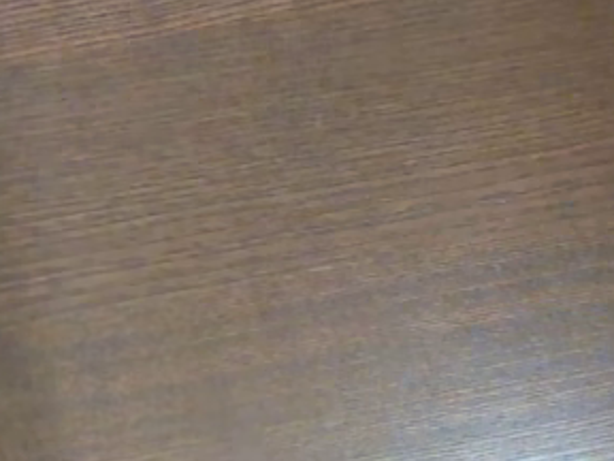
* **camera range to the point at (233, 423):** 11.4 in
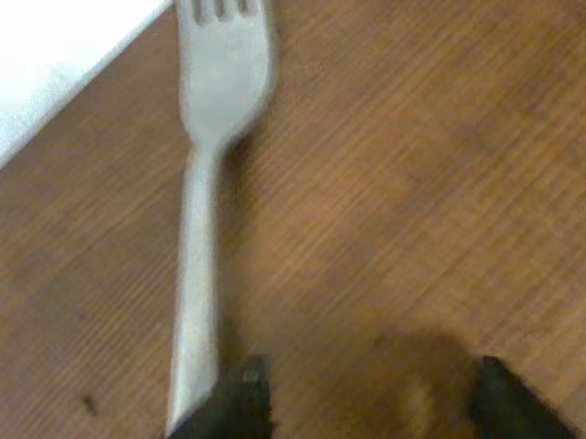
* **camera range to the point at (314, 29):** 5.3 in
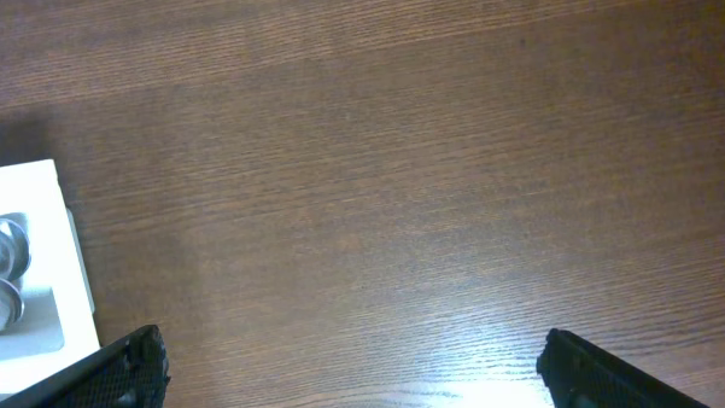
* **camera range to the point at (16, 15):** 10.7 in
